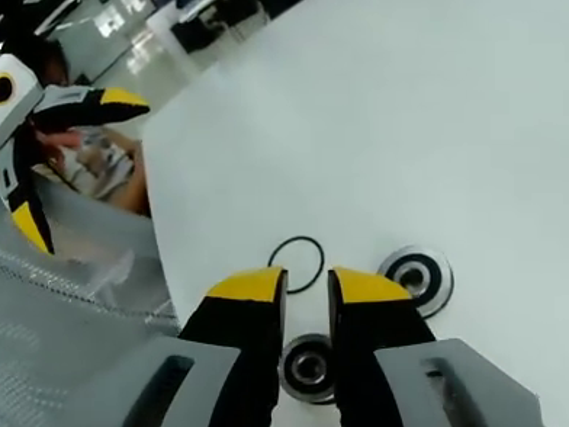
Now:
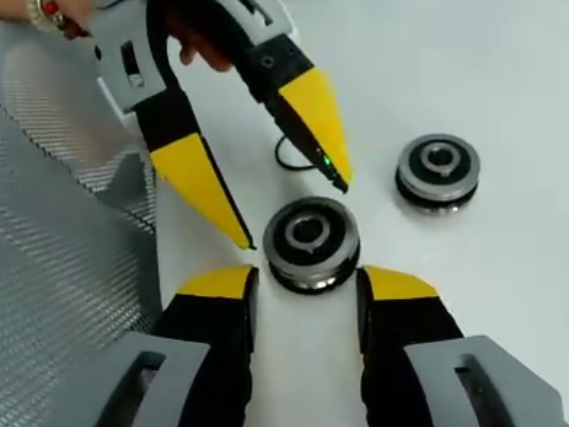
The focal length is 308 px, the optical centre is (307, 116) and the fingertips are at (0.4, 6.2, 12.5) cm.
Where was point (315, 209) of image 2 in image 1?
[314, 349]
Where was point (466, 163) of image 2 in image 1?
[438, 278]
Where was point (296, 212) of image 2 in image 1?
[299, 351]
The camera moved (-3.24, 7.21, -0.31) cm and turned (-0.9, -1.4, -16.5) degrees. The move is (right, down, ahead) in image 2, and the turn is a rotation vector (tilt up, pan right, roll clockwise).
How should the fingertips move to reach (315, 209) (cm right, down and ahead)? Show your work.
Match in image 1: (314, 349)
Lens distortion: too large to triangulate
Estimated depth ≈ 13.2 cm
Right of the camera = (x - centre x) · depth / focal length = (315 - 307) · 13.2 / 308 = 0.3 cm
Down from the camera = (y - centre y) · depth / focal length = (209 - 116) · 13.2 / 308 = 4.0 cm
Offset = (right, down, depth) - fingertips = (0.3, 4.0, 13.2) - (0.4, 6.2, 12.5) = (-0.1, -2.2, 0.7) cm
Would closing now pinch that exact spot? no
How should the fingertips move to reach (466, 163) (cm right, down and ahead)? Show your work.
Match in image 1: (438, 278)
Lens distortion: too large to triangulate
Estimated depth ≈ 13.1 cm
Right of the camera ≈ 7.6 cm
Down from the camera ≈ 2.2 cm
Offset = (right, down, depth) - fingertips = (7.6, 2.2, 13.1) - (0.4, 6.2, 12.5) = (7.2, -4.0, 0.6) cm
Would closing now pinch that exact spot? no
